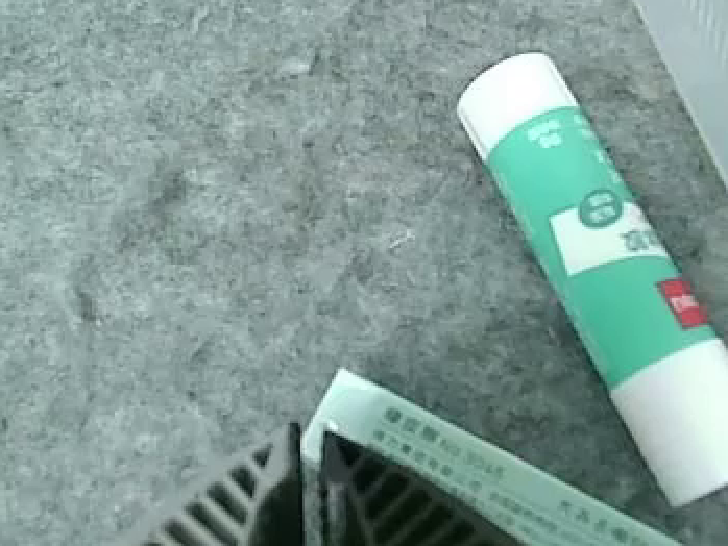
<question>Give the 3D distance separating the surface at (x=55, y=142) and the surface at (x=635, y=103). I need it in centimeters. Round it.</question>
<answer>about 11 cm</answer>
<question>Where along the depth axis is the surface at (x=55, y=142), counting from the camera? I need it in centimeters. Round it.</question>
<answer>about 19 cm</answer>
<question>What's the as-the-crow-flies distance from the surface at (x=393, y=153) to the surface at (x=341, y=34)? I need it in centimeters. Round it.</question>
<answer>about 3 cm</answer>
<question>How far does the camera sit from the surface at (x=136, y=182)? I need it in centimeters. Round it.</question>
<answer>about 18 cm</answer>
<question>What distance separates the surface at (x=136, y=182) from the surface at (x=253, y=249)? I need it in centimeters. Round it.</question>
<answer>about 3 cm</answer>
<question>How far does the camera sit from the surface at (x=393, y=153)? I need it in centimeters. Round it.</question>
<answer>about 18 cm</answer>
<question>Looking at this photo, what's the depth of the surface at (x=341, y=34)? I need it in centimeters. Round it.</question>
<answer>about 19 cm</answer>
